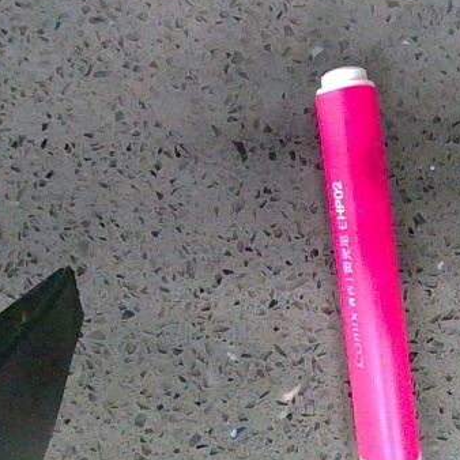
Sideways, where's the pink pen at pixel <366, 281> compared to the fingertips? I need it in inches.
right 0.8 inches
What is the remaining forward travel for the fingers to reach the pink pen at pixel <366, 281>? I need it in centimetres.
2.2 centimetres
